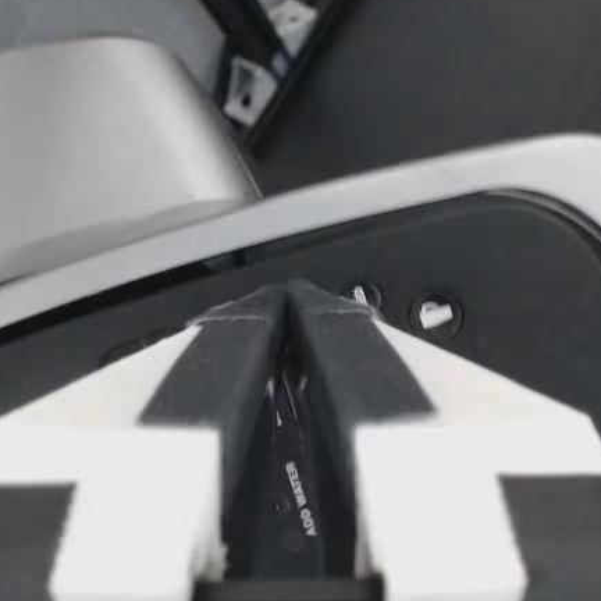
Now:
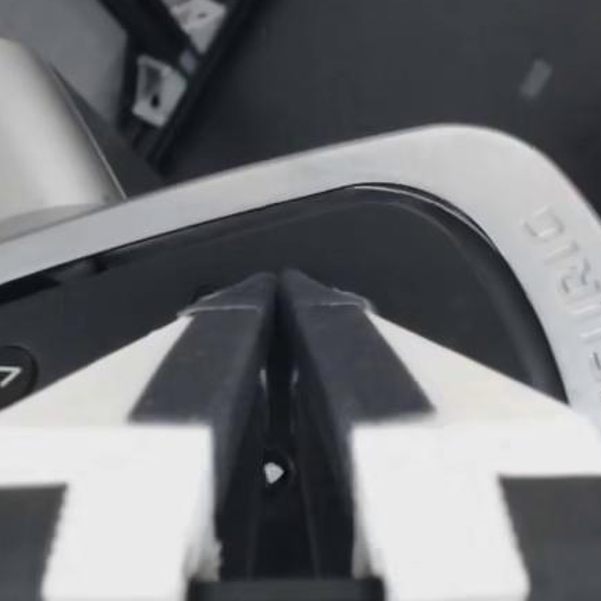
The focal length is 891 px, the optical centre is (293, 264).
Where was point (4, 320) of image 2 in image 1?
[160, 305]
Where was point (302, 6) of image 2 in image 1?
[391, 11]
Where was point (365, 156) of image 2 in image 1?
[496, 163]
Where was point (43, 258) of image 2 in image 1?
[196, 249]
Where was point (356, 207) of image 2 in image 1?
[489, 211]
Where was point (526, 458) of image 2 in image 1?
on the gripper
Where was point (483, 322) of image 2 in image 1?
out of view
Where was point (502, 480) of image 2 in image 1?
on the gripper
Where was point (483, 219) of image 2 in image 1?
out of view
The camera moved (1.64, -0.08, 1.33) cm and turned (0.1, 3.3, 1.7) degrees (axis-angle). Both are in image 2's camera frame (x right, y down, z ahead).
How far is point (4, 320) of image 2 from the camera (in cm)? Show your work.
Match in image 1: (160, 305)
Lens distortion: small
Corrected for the turn = (160, 305) rotated by (-0.1, -3.3, -1.7) degrees = (108, 312)
Parallax in x = 108 - 4 = 104 px
Pixels from centre = 108 - 293 = -185 px
Depth = (focal length * move right - pixels from centre * move ahead) / parallax = (891 * 1.64 - (-185) * 1.33) / 104 = (1461.24 - (-246.05)) / 104 = 1707.29 / 104 = 16.4 cm
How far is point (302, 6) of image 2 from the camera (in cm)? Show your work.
Match in image 1: (391, 11)
Lens distortion: small
Corrected for the turn = (391, 11) rotated by (-0.1, -3.3, -1.7) degrees = (332, 12)
Parallax in x = 332 - 302 = 30 px
Pixels from centre = 332 - 293 = 39 px
Depth = (focal length * move right - pixels from centre * move ahead) / parallax = (891 * 1.64 - 39 * 1.33) / 30 = (1461.24 - 51.87) / 30 = 1409.37 / 30 = 47.0 cm
